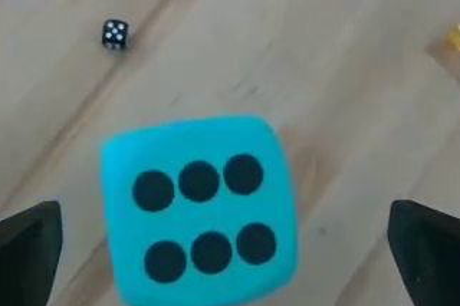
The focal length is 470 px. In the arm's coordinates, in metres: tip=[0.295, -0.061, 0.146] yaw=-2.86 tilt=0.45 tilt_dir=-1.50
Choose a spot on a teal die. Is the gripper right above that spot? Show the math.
Teal die: at (197, 181)
Spot straight below the gripper: (192, 201)
Gap right in the image ≈ 0.002 m
Gap up in the image ≈ 0.008 m
Image right, in the arm's axes = (cos(yaw), sin(yaw)) = (cos(-2.86), sin(-2.86)) = (-0.961, -0.278)
Image up, in the arm's axes = (-sin(yaw), cos(yaw)) = (0.278, -0.961)
Move = gap right × image right + gap up × image up = 0.002 × (-0.961, -0.278) + 0.008 × (0.278, -0.961) = (0.000, -0.008) m
New position = tip + move = (0.295, -0.061) + (0.000, -0.008) = (0.295, -0.069) m
Distance to move = √(0.000² + (-0.008)²) = 0.008 m
Lined up (within 0.02 m)? 0.008 < 0.02, so yes
